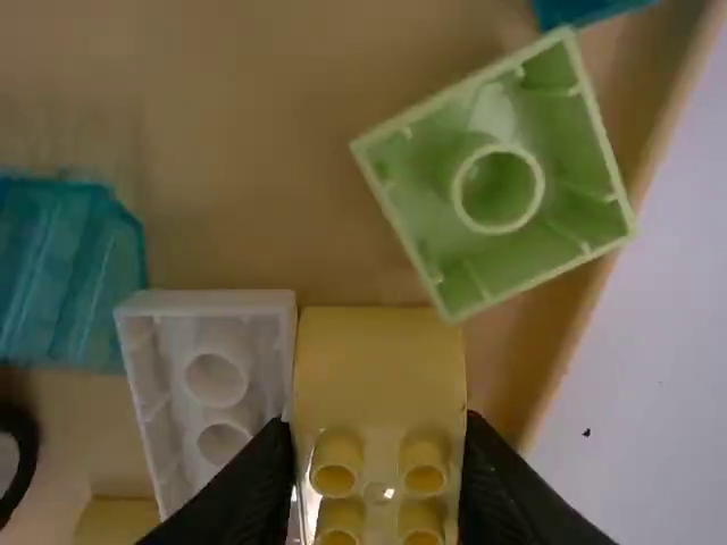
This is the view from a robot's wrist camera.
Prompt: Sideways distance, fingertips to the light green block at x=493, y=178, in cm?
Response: Right: 1.8 centimetres.

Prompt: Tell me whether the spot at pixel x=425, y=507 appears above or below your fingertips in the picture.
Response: Below.

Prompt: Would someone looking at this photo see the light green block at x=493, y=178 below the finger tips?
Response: No.

